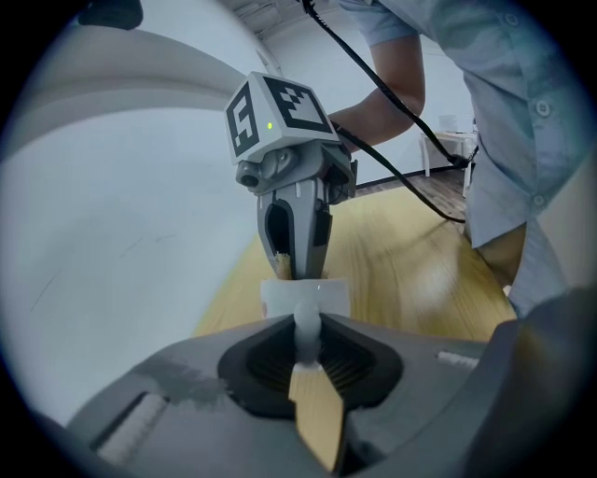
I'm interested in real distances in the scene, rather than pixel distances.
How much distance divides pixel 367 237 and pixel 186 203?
0.50 metres

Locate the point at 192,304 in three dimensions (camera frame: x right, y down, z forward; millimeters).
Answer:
(-287, 171, 301)

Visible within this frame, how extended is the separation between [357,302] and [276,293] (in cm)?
13.6

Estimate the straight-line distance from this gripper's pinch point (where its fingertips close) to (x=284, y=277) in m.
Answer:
0.04

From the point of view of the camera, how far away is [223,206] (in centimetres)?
47.3

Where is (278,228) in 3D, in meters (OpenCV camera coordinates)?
(-0.026, -0.015, 0.166)

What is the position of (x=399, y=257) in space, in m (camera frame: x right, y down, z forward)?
(0.179, 0.030, 0.223)

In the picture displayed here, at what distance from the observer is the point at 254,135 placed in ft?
0.31

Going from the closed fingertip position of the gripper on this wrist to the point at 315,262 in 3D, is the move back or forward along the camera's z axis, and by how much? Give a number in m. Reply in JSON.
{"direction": "forward", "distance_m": 0.025}

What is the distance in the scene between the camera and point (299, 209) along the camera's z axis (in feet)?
0.41

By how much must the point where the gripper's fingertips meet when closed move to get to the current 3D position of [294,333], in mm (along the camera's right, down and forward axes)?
(-12, 10, -24)

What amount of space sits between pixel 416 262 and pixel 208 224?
54.0 centimetres

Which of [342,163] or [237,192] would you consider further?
[237,192]

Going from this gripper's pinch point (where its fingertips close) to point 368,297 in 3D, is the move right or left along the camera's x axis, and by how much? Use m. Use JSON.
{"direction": "right", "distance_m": 0.096}

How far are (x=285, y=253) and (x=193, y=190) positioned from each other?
412 millimetres

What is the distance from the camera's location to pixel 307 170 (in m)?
0.11

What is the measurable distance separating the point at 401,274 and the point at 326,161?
0.21 meters

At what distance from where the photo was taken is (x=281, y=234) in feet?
0.55

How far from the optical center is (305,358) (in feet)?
0.28

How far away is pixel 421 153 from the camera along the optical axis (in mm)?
1567

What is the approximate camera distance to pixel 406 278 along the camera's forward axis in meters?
0.19

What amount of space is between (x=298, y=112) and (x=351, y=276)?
9.51 inches

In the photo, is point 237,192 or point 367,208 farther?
point 237,192

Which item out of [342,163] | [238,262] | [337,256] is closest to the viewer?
[342,163]

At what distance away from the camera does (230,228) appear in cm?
49.3

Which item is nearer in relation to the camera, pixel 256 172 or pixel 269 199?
pixel 256 172

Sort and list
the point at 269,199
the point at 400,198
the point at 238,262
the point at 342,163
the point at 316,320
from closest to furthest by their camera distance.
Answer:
the point at 316,320 → the point at 342,163 → the point at 269,199 → the point at 400,198 → the point at 238,262
